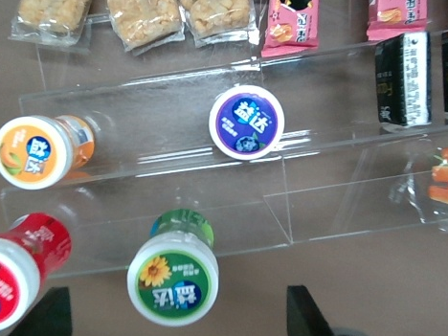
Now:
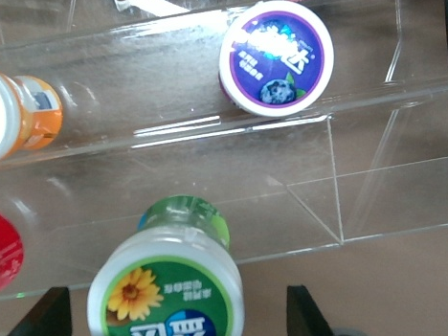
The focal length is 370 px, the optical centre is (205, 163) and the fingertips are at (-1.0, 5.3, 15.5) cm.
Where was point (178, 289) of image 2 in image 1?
[180, 269]
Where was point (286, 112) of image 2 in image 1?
[252, 157]
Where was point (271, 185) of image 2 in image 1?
[243, 202]
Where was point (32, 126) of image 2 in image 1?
[77, 156]
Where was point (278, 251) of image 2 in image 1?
[246, 248]
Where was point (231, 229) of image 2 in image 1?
[215, 232]
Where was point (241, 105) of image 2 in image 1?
[223, 152]
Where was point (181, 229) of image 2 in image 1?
[182, 234]
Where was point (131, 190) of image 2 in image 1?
[147, 203]
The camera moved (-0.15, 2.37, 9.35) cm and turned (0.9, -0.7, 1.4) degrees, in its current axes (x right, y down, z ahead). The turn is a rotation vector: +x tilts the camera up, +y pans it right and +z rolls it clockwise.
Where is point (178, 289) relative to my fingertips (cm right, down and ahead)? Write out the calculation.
Same point in image 1: (180, 269)
Lens distortion: small, but the shift is too small to rely on once the turn is undone
Estimated depth ≈ 12.5 cm
Right of the camera = (x − centre x) × depth ÷ focal length = (178 − 205) × 12.5 ÷ 370 = -0.9 cm
Down from the camera = (y − centre y) × depth ÷ focal length = (289 − 163) × 12.5 ÷ 370 = 4.3 cm
Offset = (right, down, depth) − fingertips = (-0.9, 4.3, 12.5) − (-1.0, 5.3, 15.5) = (0.1, -1.0, -3.0) cm
Between the fingers? maybe
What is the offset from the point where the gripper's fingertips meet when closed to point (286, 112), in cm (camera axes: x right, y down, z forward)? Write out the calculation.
Same point in image 1: (252, 157)
Lens distortion: small
Corrected for the turn = (252, 157) rotated by (-0.9, 0.7, -1.4) degrees = (257, 162)
Parallax in y = 162 − 112 = 50 px
Pixels from centre = 162 − 163 = -1 px
Depth = (focal length × move down − pixels from centre × move ahead) ÷ parallax = (370 × 2.37 − (-1) × 9.35) ÷ 50 = (876.9 − (-9.35)) ÷ 50 = 886.25 ÷ 50 = 17.7 cm
Right of the camera = (x − centre x) × depth ÷ focal length = (286 − 205) × 17.7 ÷ 370 = 3.9 cm
Down from the camera = (y − centre y) × depth ÷ focal length = (112 − 163) × 17.7 ÷ 370 = -2.4 cm
Offset = (right, down, depth) − fingertips = (3.9, -2.4, 17.7) − (-1.0, 5.3, 15.5) = (4.9, -7.7, 2.2) cm
Between the fingers? no
